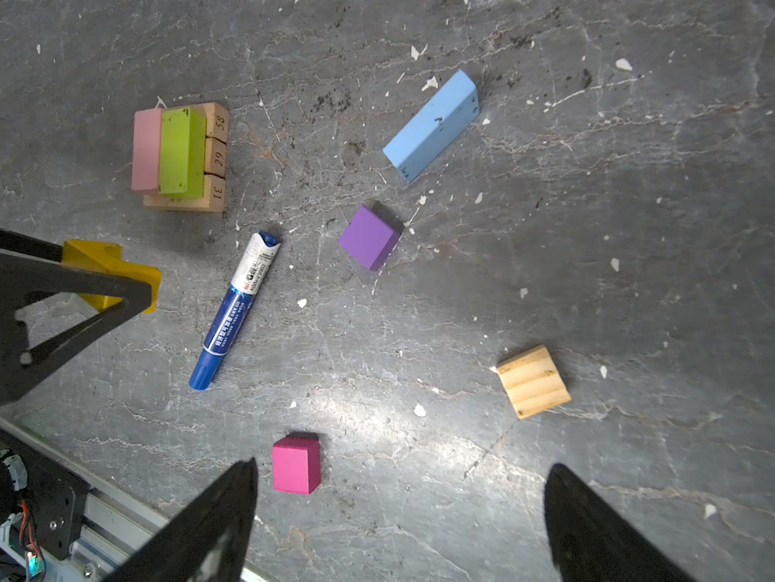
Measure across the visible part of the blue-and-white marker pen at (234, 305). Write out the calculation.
True size: about 12.9 cm
Edge pixels: (194, 388), (269, 234)
Size in the image = sqrt((269 - 194)^2 + (388 - 234)^2) = 171 px
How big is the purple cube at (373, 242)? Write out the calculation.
True size: about 3.2 cm
Edge pixels: (349, 224), (388, 254)
Size in the image = sqrt((388 - 349)^2 + (254 - 224)^2) = 49 px
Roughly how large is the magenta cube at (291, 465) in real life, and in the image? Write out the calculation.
True size: about 3.3 cm
Edge pixels: (272, 465), (319, 465)
Size in the image = 319 - 272 = 47 px
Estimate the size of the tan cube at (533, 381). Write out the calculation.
True size: about 2.9 cm
Edge pixels: (508, 394), (557, 371)
Size in the image = sqrt((557 - 508)^2 + (394 - 371)^2) = 54 px
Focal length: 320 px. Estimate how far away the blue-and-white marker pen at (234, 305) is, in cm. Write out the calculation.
Depth = focal length * true size / size in the image = 320 * 12.9 / 171 = 24.1 cm
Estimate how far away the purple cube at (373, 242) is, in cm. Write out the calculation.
Depth = focal length * true size / size in the image = 320 * 3.2 / 49 = 20.9 cm
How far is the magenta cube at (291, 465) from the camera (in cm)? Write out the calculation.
Depth = focal length * true size / size in the image = 320 * 3.3 / 47 = 22.5 cm
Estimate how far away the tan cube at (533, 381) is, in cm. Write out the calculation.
Depth = focal length * true size / size in the image = 320 * 2.9 / 54 = 17.2 cm
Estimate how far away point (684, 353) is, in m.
0.17
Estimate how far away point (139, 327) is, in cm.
29.7
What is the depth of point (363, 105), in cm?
23.2
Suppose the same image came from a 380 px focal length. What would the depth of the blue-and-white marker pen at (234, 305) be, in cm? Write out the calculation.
Depth = focal length * true size / size in the image = 380 * 12.9 / 171 = 28.7 cm
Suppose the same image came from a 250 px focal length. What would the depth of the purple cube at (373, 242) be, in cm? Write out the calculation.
Depth = focal length * true size / size in the image = 250 * 3.2 / 49 = 16.3 cm
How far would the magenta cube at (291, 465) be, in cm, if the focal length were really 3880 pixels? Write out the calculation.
Depth = focal length * true size / size in the image = 3880 * 3.3 / 47 = 272.4 cm
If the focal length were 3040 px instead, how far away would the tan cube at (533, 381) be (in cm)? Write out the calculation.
Depth = focal length * true size / size in the image = 3040 * 2.9 / 54 = 163.3 cm
